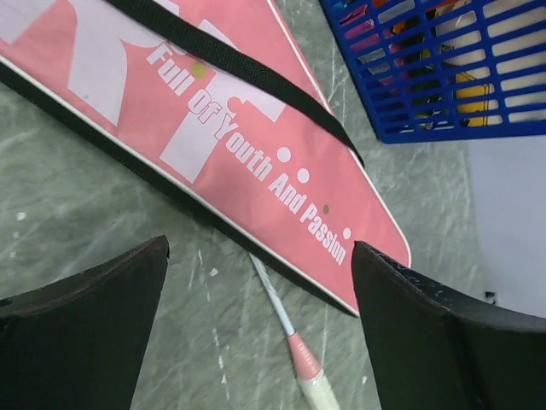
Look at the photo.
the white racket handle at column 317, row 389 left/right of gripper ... right
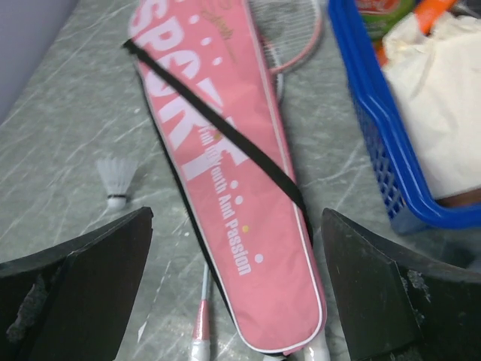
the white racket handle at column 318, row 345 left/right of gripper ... right
